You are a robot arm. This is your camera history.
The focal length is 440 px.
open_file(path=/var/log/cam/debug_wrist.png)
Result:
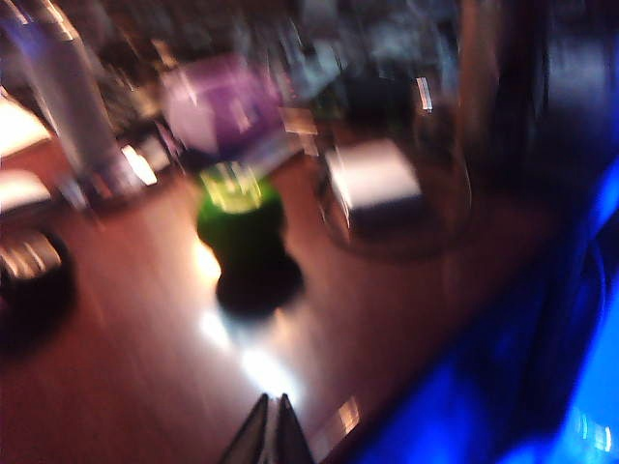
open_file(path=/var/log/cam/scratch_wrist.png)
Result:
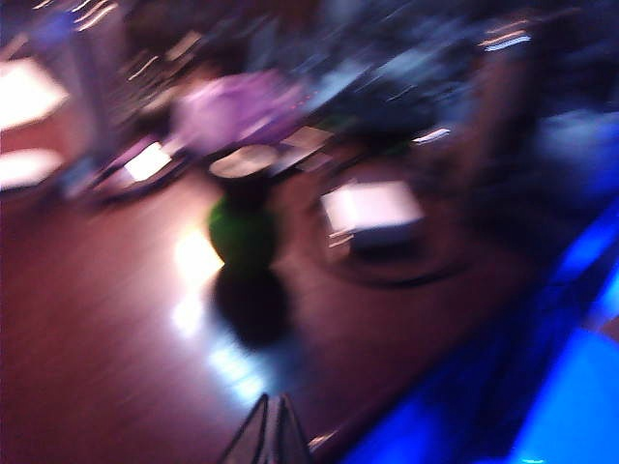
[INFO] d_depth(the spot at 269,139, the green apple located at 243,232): 0.24 m
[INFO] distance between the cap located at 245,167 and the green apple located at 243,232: 0.06 m
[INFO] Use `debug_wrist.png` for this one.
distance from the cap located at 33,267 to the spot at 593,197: 0.53 m
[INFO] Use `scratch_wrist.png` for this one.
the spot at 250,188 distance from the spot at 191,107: 0.28 m
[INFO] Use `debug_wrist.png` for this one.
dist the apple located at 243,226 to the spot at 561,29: 0.37 m
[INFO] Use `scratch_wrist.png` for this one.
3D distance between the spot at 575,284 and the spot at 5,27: 1.29 m
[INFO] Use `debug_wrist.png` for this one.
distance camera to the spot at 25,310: 0.39 m
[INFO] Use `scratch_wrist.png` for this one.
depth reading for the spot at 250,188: 0.37 m
